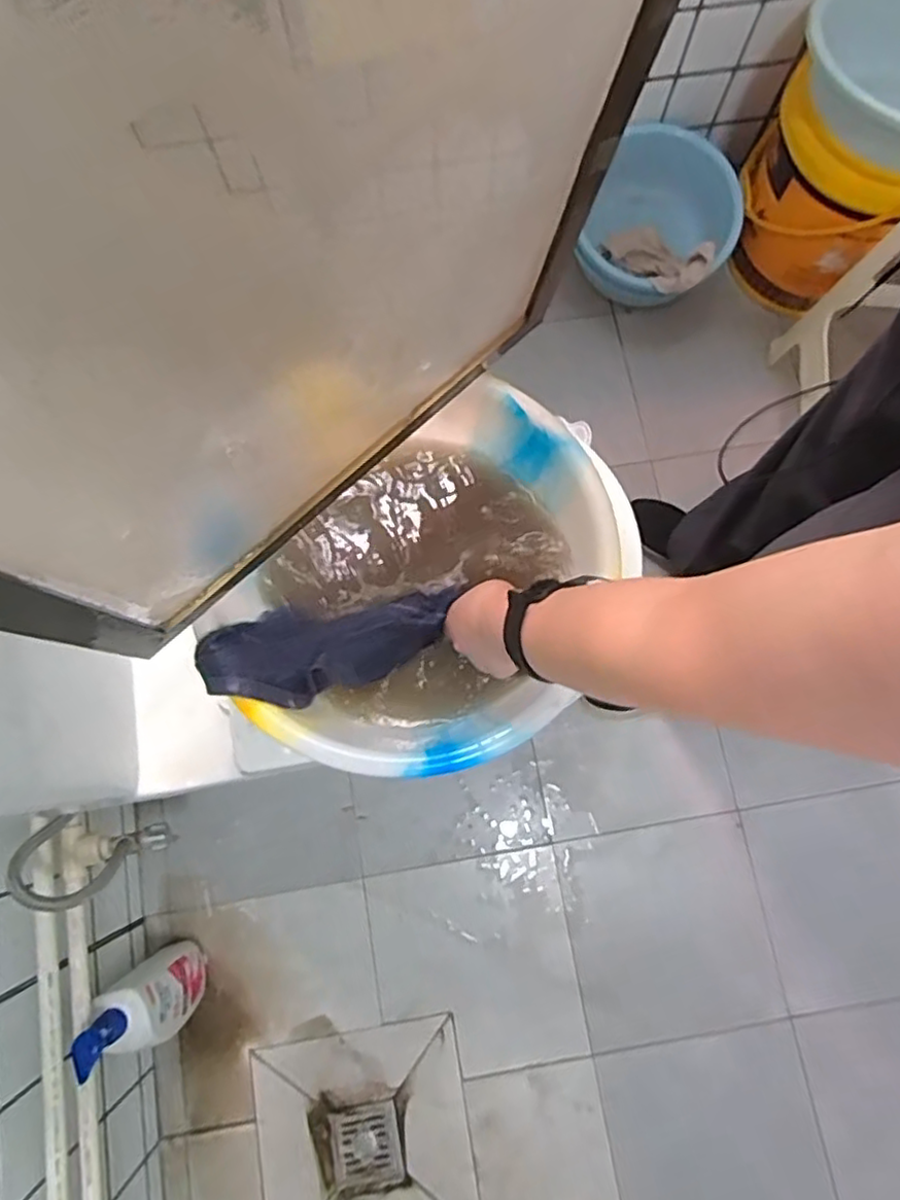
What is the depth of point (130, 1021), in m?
0.85
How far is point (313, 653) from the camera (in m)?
0.56
